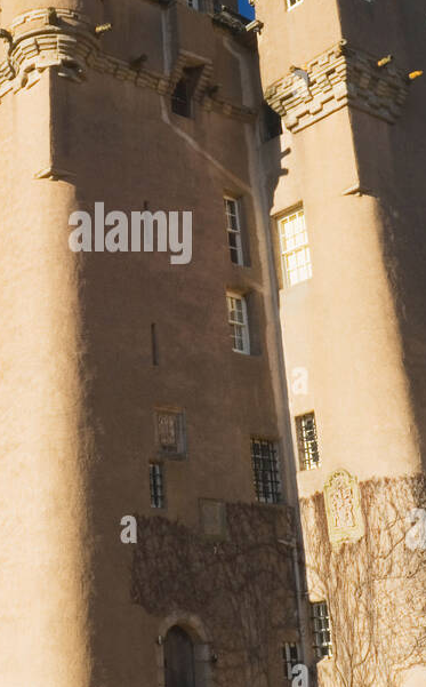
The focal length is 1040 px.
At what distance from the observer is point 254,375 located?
1151 inches

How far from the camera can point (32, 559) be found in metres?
23.0

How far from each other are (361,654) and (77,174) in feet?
45.1

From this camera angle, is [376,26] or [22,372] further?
[376,26]

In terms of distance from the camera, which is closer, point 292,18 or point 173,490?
point 173,490

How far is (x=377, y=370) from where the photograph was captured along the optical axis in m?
26.9

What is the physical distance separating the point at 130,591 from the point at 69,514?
2.30 meters

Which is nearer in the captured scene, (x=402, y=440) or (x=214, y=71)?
(x=402, y=440)

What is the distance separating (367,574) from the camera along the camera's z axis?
2602cm

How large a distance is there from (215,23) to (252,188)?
554cm

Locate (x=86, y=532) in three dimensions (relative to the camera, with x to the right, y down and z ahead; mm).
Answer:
(-2822, 4161, 23143)

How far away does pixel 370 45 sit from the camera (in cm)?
3015

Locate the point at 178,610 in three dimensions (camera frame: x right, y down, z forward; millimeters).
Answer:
(-824, 6220, 24672)

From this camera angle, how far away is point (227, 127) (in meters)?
31.9

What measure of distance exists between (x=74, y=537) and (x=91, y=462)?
1.77 meters

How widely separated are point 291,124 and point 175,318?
24.5 ft

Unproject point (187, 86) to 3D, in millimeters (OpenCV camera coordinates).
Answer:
(-761, -7815, 31235)

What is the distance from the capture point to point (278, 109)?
102ft

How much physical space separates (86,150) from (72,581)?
36.4ft

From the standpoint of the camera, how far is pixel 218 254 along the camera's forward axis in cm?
2970

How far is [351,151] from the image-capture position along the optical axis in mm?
28580
